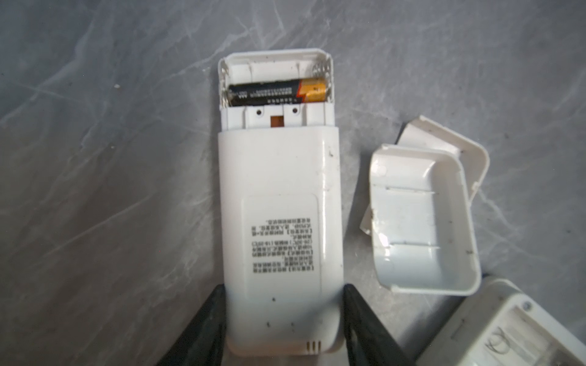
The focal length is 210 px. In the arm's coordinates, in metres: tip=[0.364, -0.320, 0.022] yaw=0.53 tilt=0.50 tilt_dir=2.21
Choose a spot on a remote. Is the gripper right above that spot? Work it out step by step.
Remote: pixel (279, 190)
Spot straight below the gripper: (284, 298)
Error right in the picture: about 0.000 m
Error up in the picture: about 0.047 m
Picture right, in the arm's axes = (cos(yaw), sin(yaw)) = (cos(0.53), sin(0.53)) = (0.863, 0.506)
Picture up, in the arm's axes = (-sin(yaw), cos(yaw)) = (-0.506, 0.863)
Move = error right * picture right + error up * picture up = 0.000 * (0.863, 0.506) + 0.047 * (-0.506, 0.863) = (-0.024, 0.041) m
Target = tip + move = (0.364, -0.320) + (-0.024, 0.041) = (0.340, -0.279) m
Distance to move = sqrt((-0.024)^2 + 0.041^2) = 0.048 m
Lined up (within 0.02 m)? 0.048 >= 0.02, so no
